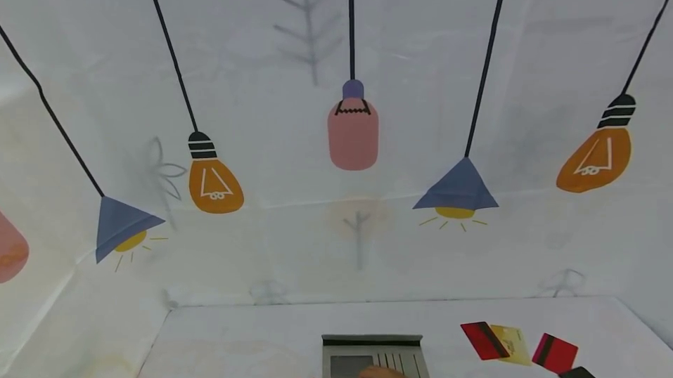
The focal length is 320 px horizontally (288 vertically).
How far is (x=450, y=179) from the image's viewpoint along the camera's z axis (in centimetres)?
56.8

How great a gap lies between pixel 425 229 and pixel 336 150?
248mm

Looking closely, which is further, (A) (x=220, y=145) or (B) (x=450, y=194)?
(B) (x=450, y=194)

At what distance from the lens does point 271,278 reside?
2.248 ft

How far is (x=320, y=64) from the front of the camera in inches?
18.21

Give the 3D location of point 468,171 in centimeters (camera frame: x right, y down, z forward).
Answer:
(21.3, -3.0, 56.1)

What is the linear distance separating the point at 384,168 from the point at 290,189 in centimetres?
16.3

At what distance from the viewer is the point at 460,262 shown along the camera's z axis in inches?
26.42

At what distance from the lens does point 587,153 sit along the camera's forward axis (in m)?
0.555

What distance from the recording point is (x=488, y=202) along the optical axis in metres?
0.596

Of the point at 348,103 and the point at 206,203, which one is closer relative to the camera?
the point at 348,103

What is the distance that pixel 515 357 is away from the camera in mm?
612

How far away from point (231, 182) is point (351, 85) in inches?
10.23

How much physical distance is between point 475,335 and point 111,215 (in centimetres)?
73.5

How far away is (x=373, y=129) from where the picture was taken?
1.672ft

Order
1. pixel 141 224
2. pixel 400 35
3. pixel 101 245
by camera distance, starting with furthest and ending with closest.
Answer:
pixel 141 224, pixel 101 245, pixel 400 35

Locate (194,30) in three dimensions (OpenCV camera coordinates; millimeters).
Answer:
(-185, -229, 423)

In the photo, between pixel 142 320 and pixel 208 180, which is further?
pixel 142 320

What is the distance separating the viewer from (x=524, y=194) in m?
0.588

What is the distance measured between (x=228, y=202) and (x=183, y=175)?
0.093 meters

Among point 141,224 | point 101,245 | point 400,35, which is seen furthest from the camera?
point 141,224

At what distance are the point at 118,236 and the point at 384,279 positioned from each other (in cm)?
53.1

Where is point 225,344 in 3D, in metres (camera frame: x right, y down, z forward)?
(-0.235, 0.369, 0.635)
